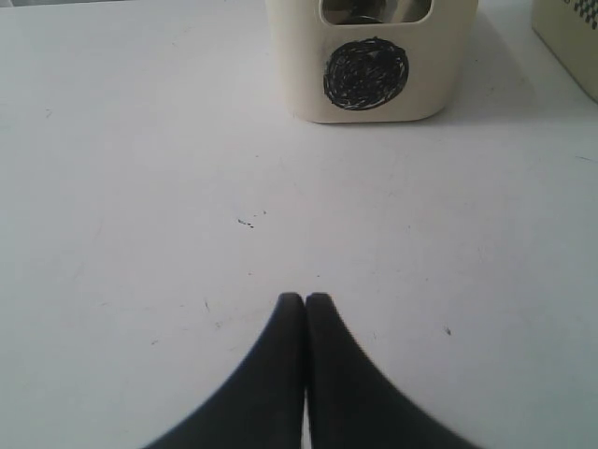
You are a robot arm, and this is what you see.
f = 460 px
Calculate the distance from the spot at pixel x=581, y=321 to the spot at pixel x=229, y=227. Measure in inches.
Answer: 8.5
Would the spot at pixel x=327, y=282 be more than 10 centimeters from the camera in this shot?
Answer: Yep.
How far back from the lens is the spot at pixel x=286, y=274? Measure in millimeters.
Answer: 284
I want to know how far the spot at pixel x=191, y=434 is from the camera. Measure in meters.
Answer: 0.062
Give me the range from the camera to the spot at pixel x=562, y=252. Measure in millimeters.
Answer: 291
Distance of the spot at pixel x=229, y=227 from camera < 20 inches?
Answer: Yep.
